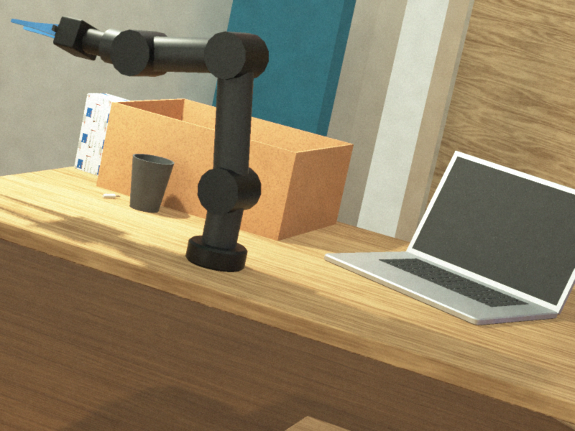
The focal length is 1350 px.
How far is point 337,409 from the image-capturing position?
12.488 ft

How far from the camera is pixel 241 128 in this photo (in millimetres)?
2176

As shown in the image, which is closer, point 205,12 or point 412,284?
point 412,284

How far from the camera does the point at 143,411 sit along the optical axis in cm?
347.3

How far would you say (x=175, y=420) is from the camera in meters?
3.457

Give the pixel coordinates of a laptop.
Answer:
(484,247)

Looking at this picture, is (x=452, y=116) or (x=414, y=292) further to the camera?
(x=452, y=116)

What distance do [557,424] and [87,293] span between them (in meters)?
1.557

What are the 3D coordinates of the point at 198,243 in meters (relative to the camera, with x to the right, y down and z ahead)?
(-0.145, 0.045, 2.204)

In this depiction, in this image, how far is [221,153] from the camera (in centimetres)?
218.1

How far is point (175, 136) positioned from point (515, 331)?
2.520 ft

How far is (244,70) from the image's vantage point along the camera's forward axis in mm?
2146

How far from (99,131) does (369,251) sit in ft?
2.001

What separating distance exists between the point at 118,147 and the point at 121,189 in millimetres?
83

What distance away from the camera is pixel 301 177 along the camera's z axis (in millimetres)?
2530

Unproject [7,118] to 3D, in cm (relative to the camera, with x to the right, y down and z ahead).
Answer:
(-111.6, -38.6, 536.8)

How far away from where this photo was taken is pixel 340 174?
2721 millimetres

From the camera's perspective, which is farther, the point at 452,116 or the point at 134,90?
the point at 452,116
